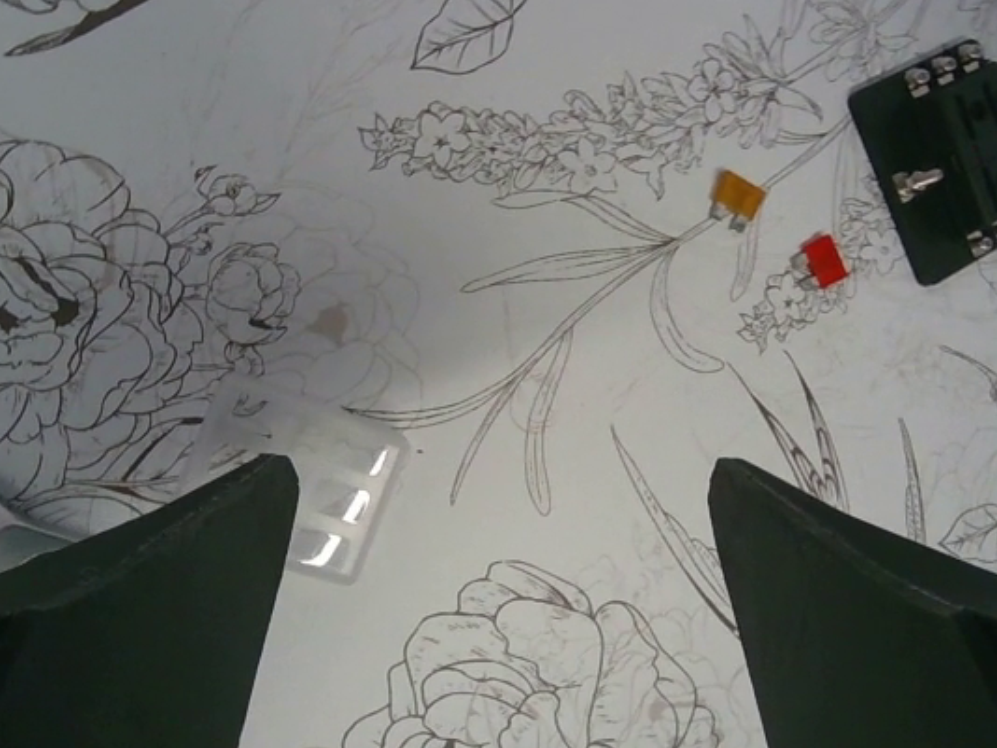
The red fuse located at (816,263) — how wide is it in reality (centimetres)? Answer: 1.9
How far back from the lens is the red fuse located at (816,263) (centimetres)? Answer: 28.7
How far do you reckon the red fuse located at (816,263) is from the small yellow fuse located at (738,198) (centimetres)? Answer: 4.3
